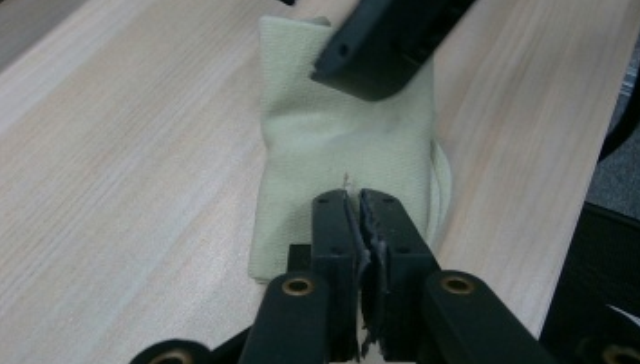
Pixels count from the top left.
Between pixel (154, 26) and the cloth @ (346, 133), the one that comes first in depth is the cloth @ (346, 133).
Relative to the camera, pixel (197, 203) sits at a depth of 13.3cm.
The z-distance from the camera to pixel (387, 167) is 11.0cm.
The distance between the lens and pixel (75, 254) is 12.4cm.
